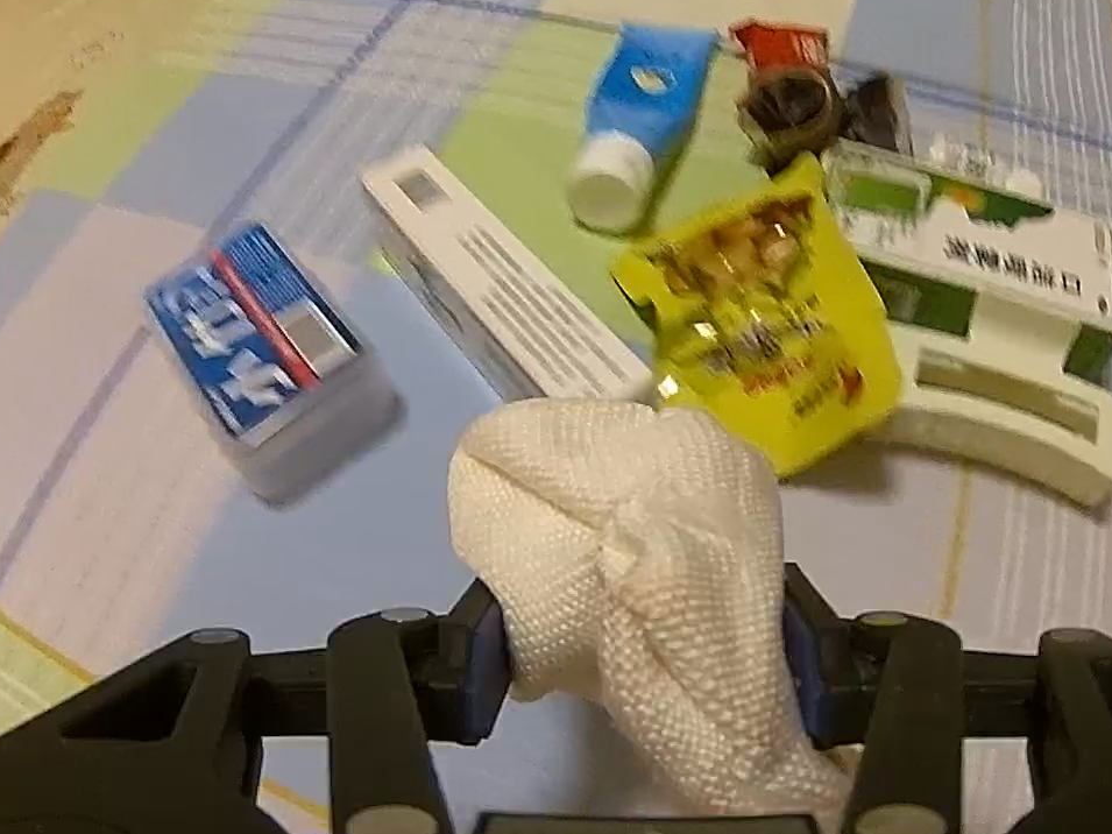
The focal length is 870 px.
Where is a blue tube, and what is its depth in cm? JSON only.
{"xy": [641, 120], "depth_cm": 32.1}
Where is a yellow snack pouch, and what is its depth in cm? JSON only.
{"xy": [763, 330], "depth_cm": 25.7}
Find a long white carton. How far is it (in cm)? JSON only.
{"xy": [495, 284], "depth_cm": 25.1}
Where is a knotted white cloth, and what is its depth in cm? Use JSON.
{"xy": [630, 563], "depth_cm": 12.4}
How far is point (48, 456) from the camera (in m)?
0.256
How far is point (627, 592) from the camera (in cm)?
12.2
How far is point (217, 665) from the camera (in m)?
0.084
